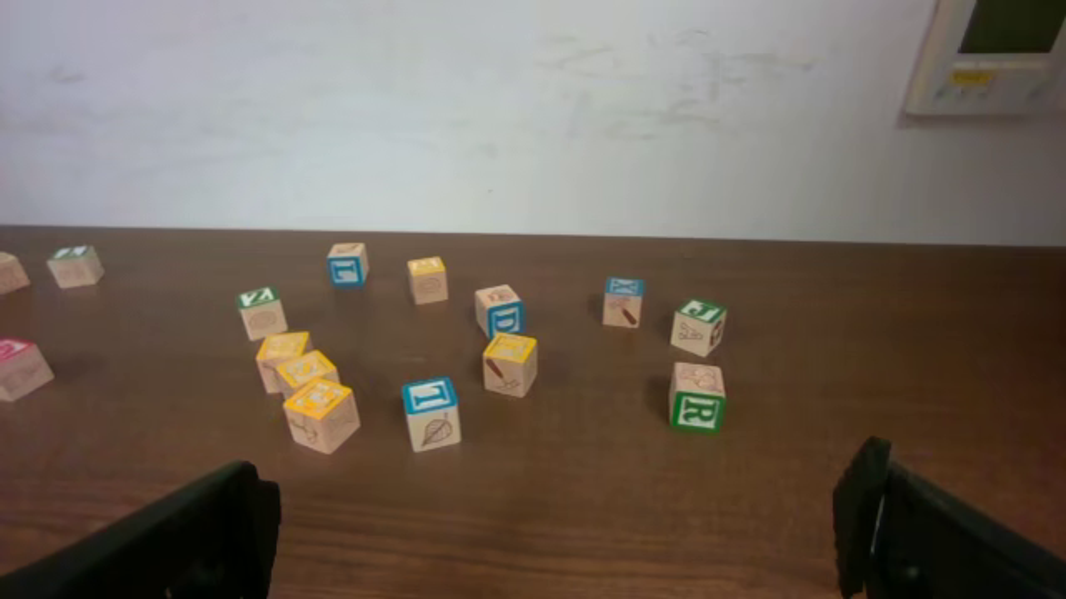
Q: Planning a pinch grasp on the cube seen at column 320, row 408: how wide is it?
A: 4.6 cm
